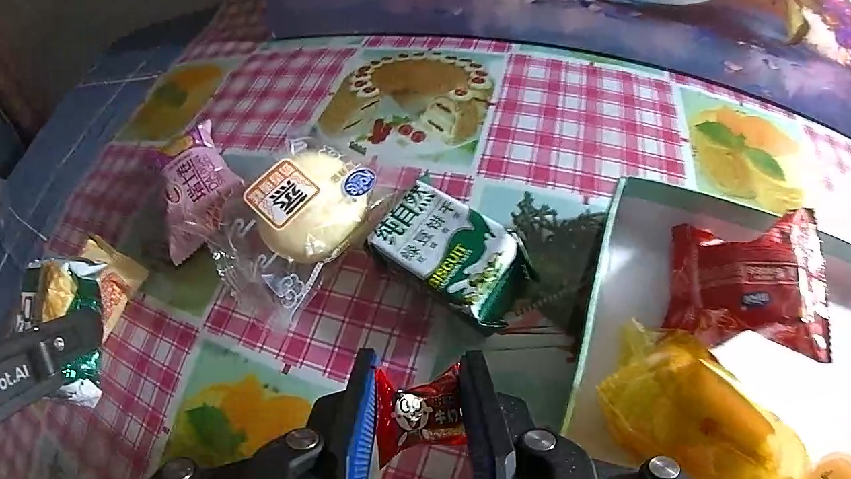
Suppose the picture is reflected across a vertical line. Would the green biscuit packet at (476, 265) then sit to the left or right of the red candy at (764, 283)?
right
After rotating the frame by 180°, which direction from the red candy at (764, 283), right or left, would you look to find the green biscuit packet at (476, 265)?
right
